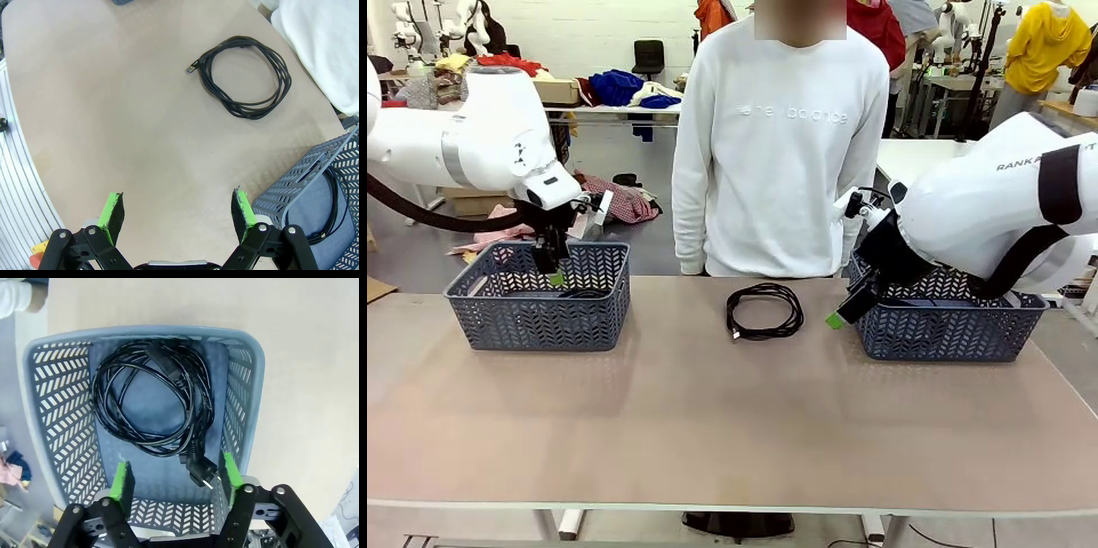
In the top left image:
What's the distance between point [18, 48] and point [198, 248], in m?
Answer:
Around 0.608 m.
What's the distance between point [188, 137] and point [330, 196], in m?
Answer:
Around 0.326 m.
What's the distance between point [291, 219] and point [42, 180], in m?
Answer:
Around 0.476 m.
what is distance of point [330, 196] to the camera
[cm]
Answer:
33.0 cm from the camera.
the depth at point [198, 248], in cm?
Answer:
Point [198, 248] sits about 30.9 cm away.
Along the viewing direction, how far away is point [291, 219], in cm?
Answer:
That's 32.1 cm.
